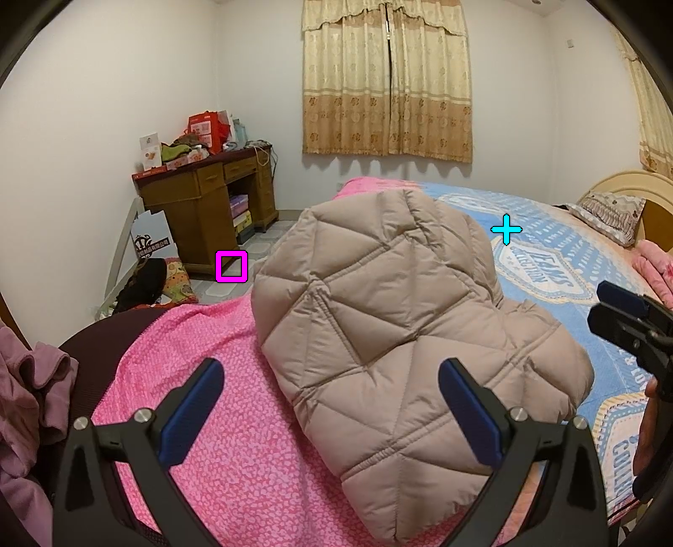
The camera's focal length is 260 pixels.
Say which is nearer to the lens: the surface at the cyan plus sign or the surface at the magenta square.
the surface at the cyan plus sign
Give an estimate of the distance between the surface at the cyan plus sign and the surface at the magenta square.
1.63 m
